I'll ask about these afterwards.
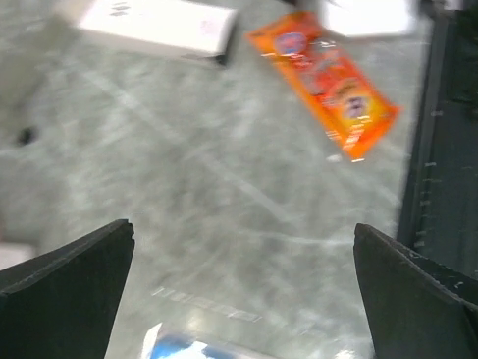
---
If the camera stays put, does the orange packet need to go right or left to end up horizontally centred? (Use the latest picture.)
left

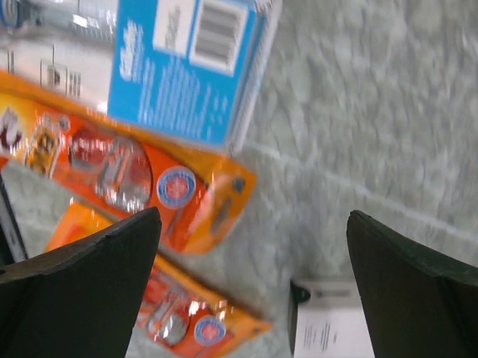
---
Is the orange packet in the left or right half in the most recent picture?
left

